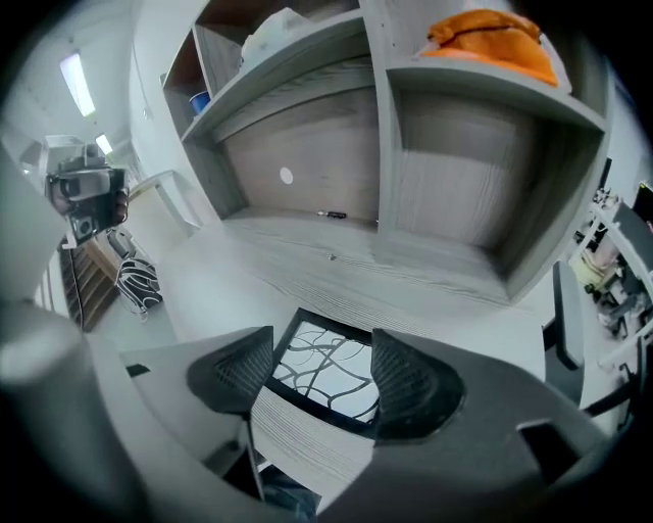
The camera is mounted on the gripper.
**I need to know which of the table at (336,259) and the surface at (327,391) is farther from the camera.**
the table at (336,259)

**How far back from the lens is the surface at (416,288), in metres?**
0.219 m

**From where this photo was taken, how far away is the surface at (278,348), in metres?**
0.184 m

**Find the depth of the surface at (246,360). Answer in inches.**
2.5 in

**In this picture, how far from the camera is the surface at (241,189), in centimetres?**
56.5 cm

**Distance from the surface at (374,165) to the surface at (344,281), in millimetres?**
234 mm

